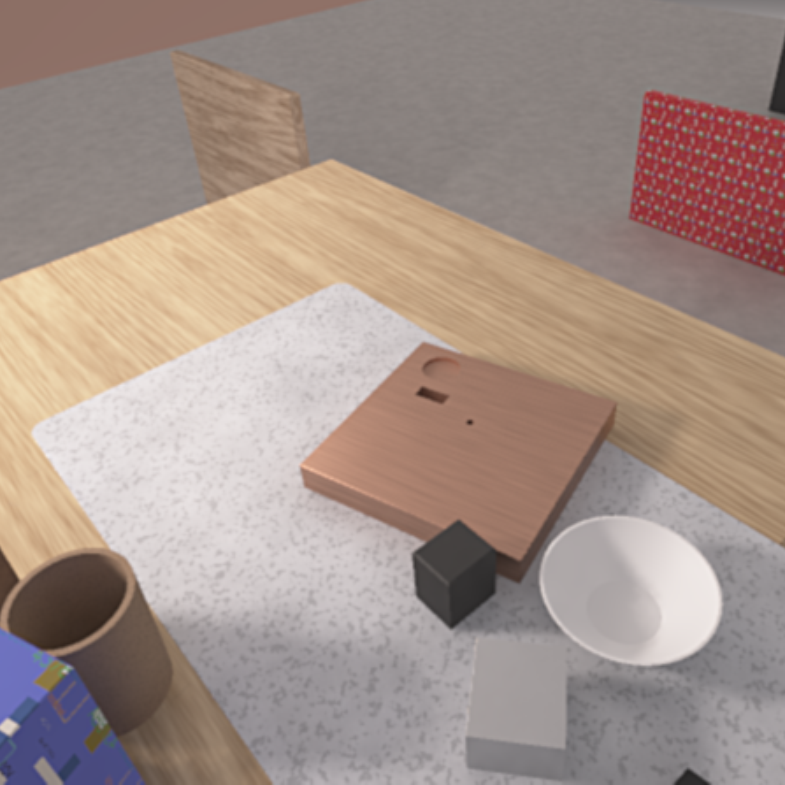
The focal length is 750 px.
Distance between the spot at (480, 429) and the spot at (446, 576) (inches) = 6.7
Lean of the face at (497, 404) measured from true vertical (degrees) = 90
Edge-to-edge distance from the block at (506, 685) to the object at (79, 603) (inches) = 7.7
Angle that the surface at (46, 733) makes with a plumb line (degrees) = 0
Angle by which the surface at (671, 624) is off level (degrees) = 38
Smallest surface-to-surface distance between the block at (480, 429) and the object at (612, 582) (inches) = 0.6
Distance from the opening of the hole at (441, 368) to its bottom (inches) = 0.2
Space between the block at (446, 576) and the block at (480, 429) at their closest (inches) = 0.2
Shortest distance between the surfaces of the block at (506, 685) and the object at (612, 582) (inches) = 0.4
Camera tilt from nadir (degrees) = 51
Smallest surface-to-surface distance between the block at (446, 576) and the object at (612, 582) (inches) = 1.2
